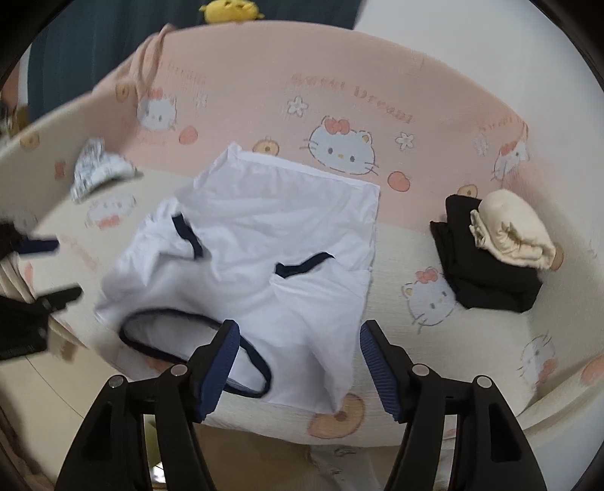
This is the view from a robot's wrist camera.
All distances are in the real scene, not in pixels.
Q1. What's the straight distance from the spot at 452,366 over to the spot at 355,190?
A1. They're about 38 cm apart.

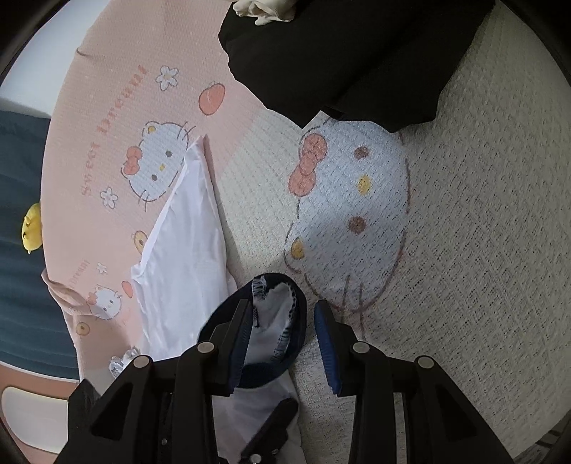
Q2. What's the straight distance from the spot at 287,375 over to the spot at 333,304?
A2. They're about 5 cm apart.

